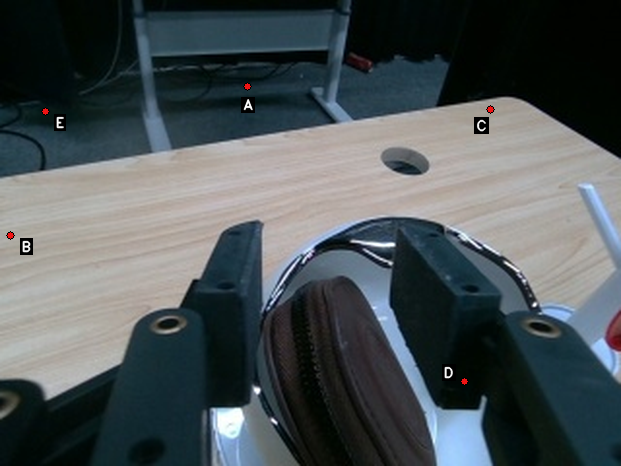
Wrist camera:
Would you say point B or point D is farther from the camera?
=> point B
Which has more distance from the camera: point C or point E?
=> point E
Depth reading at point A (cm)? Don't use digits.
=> one hundred ninety-four centimetres
